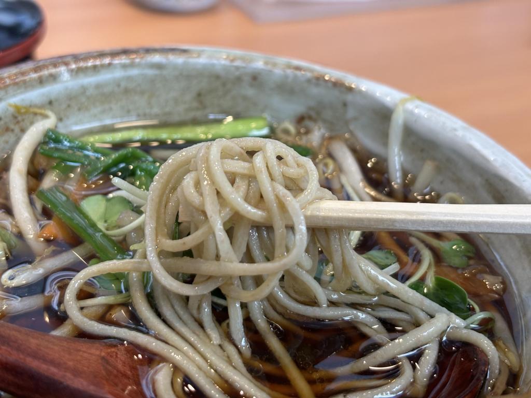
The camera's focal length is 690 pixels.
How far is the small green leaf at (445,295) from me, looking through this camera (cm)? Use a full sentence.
The distance between the lens and the small green leaf at (445,295) is 16.1 cm.

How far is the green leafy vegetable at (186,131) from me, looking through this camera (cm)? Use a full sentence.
The distance between the lens and the green leafy vegetable at (186,131) is 20.1 cm.

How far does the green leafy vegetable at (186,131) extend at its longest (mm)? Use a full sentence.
The estimate for the length of the green leafy vegetable at (186,131) is 54 mm.

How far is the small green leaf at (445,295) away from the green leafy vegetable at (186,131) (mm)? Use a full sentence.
distance from the small green leaf at (445,295) to the green leafy vegetable at (186,131) is roughly 88 mm

